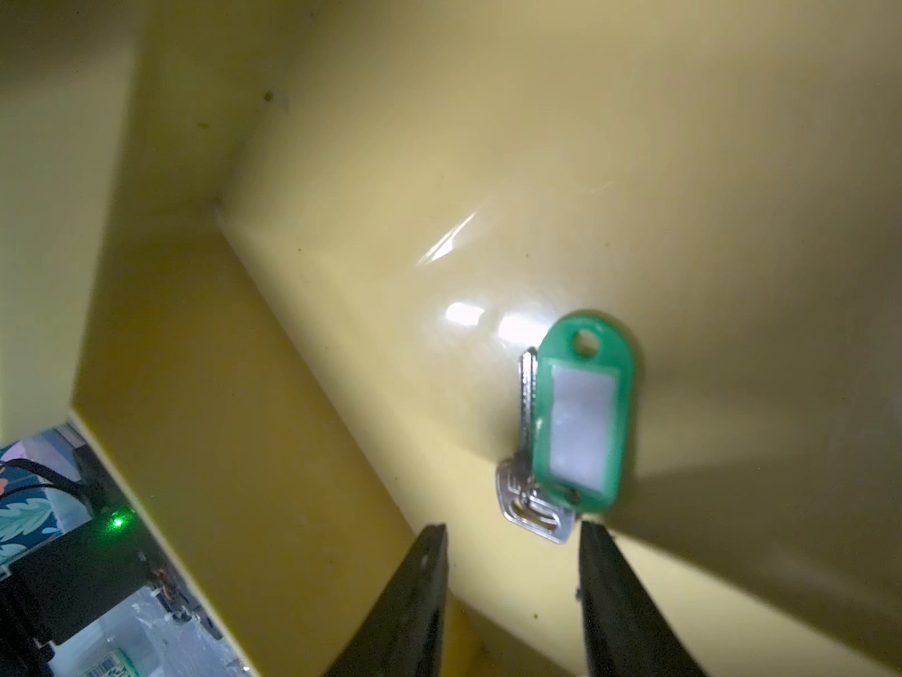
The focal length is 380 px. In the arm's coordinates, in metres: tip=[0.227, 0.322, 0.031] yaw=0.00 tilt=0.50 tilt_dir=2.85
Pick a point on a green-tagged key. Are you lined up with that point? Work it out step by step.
Green-tagged key: pixel (582, 417)
Where the gripper would land: (526, 508)
Offset right in the image ≈ 0.014 m
Offset up in the image ≈ 0.031 m
Image right, in the arm's axes = (cos(yaw), sin(yaw)) = (cos(0.00), sin(0.00)) = (1.000, 0.000)
Image up, in the arm's axes = (-sin(yaw), cos(yaw)) = (0.000, 1.000)
Move = offset right × image right + offset up × image up = 0.014 × (1.000, 0.000) + 0.031 × (0.000, 1.000) = (0.014, 0.031) m
New position = tip + move = (0.227, 0.322) + (0.014, 0.031) = (0.241, 0.353) m
Length of the move = √(0.014² + 0.031²) = 0.034 m
Lined up (within 0.02 m)? 0.034 ≥ 0.02, so no
